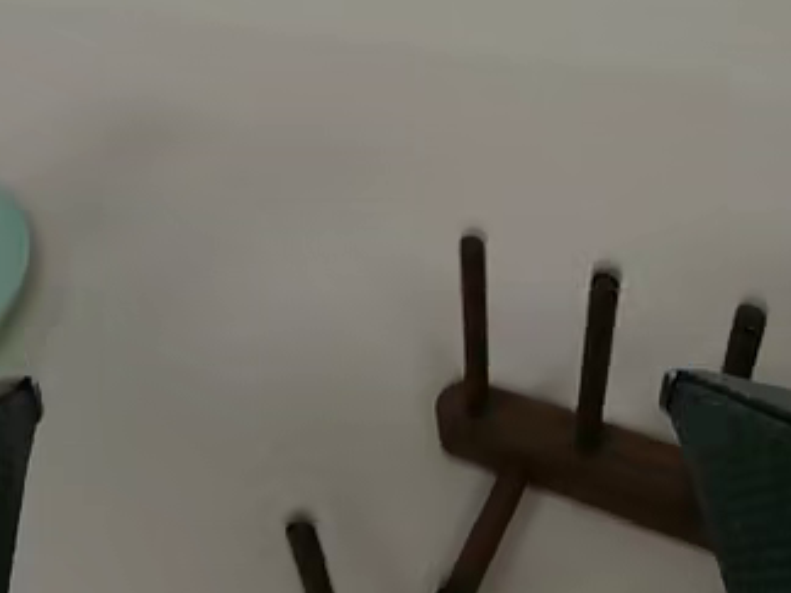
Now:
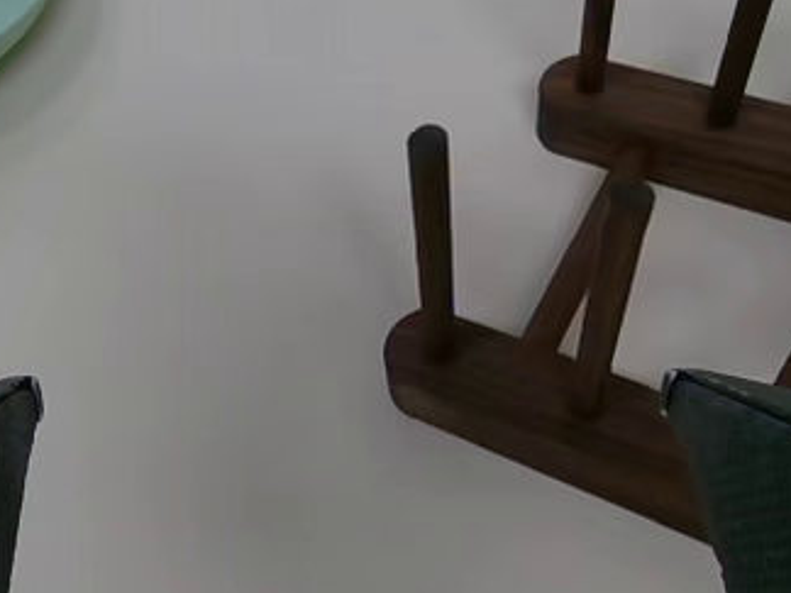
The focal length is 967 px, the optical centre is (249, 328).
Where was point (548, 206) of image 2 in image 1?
[446, 508]
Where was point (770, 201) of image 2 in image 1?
[631, 514]
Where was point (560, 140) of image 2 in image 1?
[456, 446]
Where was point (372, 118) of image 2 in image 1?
[294, 423]
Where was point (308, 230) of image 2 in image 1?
[235, 531]
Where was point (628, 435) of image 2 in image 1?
out of view
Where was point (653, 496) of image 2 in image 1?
out of view
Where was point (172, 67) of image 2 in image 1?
[123, 367]
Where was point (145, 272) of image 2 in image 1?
[90, 567]
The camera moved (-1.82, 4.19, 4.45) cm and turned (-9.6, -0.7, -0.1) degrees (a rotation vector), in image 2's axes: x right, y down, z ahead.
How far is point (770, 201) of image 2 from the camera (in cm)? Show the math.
Match in image 1: (631, 514)
Lens distortion: small
With the camera's turn undone = (631, 514) rotated by (9.6, 0.7, 0.1) degrees = (638, 351)
Shift in y = 351 − 201 = 150 px
Pixels from centre = 351 − 328 = 23 px
Depth = (focal length × move down − pixels from centre × move ahead) / shift = (967 × 4.19 − 23 × 4.45) / 150 = (4051.73 − 102.35) / 150 = 3949.38 / 150 = 26.3 cm
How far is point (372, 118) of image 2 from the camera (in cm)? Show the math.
Match in image 1: (294, 423)
Lens distortion: small
With the camera's turn undone = (294, 423) rotated by (9.6, 0.7, 0.1) degrees = (306, 261)
Shift in y = 261 − 118 = 143 px
Pixels from centre = 261 − 328 = -67 px
Depth = (focal length × move down − pixels from centre × move ahead) / shift = (967 × 4.19 − (-67) × 4.45) / 143 = (4051.73 − (-298.15)) / 143 = 4349.88 / 143 = 30.4 cm
